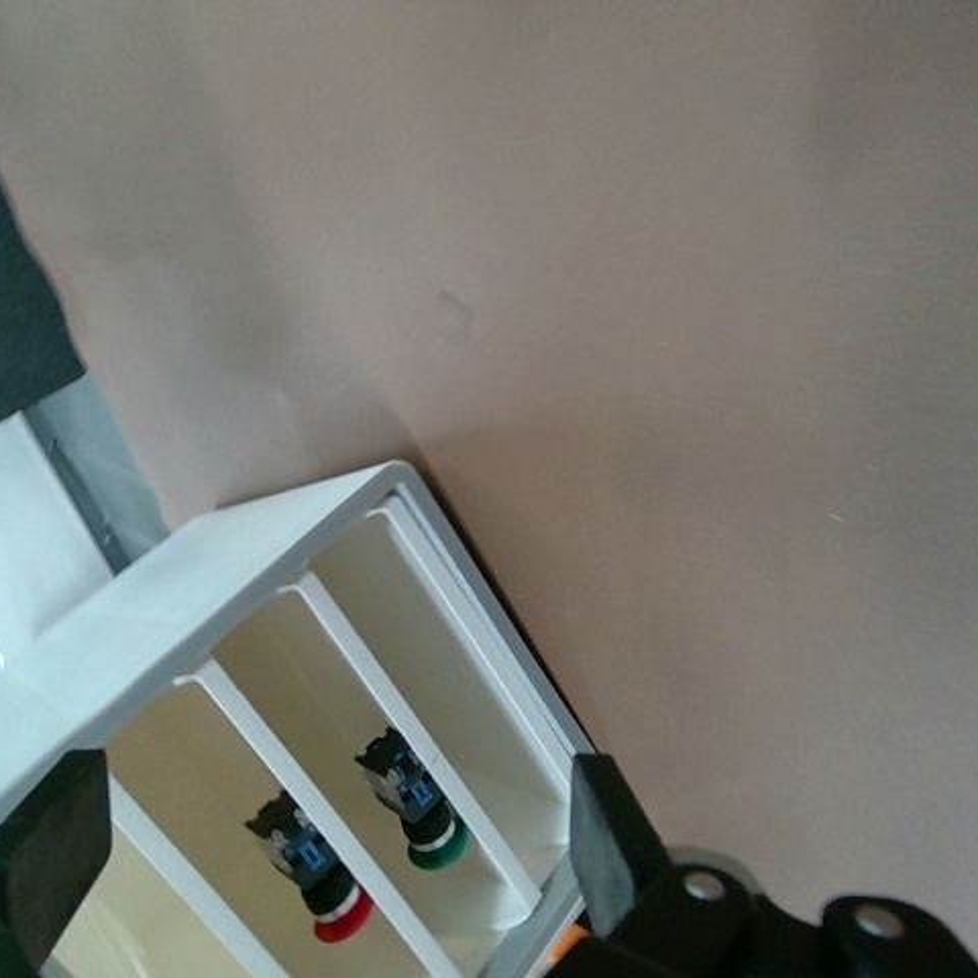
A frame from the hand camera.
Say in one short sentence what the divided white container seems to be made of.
It seems to be made of smooth, rigid plastic.
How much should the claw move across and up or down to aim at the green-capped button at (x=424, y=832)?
About 0.030 meters right and 0.153 meters down.
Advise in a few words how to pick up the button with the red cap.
Grip its body gently, avoiding the dividers.
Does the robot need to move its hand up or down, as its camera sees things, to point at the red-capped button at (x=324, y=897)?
Move the hand down.
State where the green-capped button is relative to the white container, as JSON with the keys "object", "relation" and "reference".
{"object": "green-capped button", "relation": "in", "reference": "white container"}
